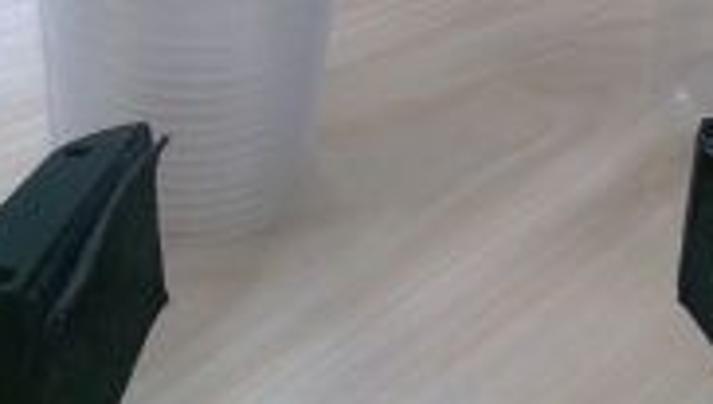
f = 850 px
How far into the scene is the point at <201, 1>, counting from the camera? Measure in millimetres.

169

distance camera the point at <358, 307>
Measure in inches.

8.5

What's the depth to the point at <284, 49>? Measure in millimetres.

191

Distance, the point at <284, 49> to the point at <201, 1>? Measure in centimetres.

2.7

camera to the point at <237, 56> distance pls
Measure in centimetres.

18.3

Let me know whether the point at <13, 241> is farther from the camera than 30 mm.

Yep.

